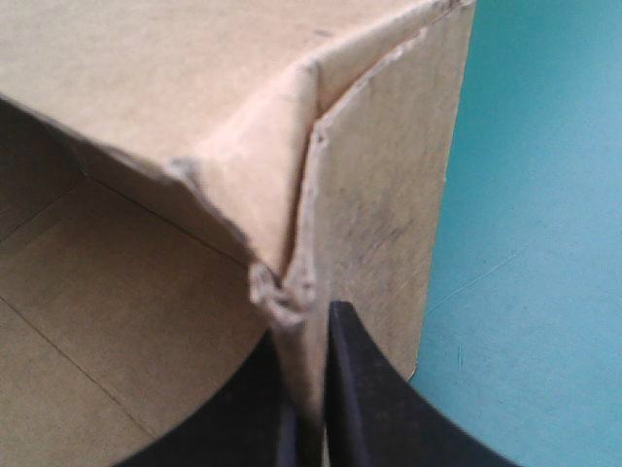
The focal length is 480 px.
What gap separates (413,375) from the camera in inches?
9.36

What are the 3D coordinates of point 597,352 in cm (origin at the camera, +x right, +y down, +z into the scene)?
(13.4, 6.6, 22.6)

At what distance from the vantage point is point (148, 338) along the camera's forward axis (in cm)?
22.1

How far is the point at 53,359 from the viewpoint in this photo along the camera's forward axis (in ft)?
0.73

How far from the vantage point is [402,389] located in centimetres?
8.1

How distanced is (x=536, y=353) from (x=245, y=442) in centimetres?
20.8

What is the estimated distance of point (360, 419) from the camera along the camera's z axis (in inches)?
2.79

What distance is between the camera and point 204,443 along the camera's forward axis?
0.06 metres

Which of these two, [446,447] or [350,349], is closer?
[446,447]

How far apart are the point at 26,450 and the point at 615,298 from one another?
0.28 meters

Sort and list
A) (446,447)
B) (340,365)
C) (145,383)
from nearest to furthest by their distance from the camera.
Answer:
(446,447) < (340,365) < (145,383)

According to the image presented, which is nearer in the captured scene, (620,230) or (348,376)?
(348,376)

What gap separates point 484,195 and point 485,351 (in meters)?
0.09

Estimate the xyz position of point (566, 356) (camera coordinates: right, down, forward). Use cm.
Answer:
(12.1, 6.9, 22.8)

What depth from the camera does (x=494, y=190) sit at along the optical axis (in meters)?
0.29

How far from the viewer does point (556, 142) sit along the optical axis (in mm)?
295

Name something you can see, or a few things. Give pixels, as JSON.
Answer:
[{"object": "board", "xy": [147, 79]}]
